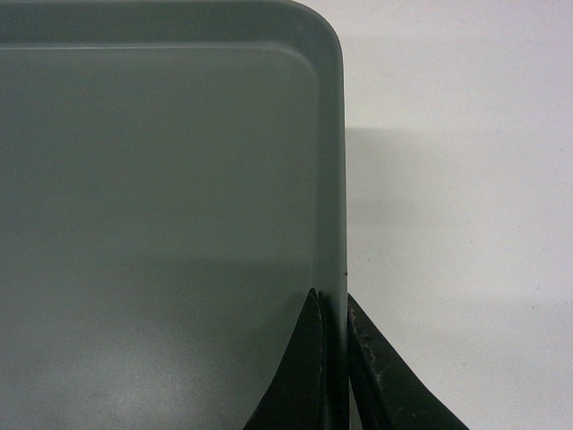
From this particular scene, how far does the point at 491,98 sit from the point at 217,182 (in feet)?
0.655

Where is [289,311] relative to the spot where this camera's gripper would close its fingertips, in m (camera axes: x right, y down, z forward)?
(-0.009, 0.004, 0.004)

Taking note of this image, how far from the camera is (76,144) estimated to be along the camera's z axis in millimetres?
135

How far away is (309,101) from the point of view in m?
0.140

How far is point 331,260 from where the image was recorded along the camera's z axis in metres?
0.100

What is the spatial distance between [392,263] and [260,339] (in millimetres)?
99

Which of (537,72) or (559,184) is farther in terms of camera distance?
(537,72)

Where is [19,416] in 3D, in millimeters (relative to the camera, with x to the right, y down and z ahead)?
(-73, 53, 96)

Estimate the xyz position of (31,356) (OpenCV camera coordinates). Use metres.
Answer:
(-0.074, 0.039, 0.101)

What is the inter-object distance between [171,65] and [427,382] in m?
0.174

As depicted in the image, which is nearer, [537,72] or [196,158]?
[196,158]

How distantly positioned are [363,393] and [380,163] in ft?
0.506

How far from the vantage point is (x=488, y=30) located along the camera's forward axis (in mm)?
253

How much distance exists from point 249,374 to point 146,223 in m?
0.060

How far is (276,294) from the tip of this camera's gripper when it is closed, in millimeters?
15

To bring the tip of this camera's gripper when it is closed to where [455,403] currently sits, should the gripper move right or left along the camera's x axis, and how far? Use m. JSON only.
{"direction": "right", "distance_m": 0.060}

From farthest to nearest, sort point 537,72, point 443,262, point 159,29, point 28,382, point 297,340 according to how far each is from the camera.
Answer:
point 537,72, point 443,262, point 159,29, point 28,382, point 297,340

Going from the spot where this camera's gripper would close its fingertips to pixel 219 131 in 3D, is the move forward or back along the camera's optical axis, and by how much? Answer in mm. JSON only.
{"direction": "forward", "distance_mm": 35}

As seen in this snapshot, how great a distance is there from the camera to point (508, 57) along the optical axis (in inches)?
9.59

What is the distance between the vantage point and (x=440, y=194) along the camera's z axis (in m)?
0.198

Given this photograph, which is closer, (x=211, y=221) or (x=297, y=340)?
(x=297, y=340)

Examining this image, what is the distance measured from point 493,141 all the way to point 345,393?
0.627 ft

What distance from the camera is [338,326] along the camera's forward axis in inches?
3.55

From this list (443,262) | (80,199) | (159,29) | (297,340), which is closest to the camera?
(297,340)

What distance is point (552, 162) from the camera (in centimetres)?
20.5

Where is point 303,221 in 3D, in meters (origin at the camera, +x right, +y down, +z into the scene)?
(0.004, 0.001, 0.119)

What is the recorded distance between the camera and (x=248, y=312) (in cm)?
10.6
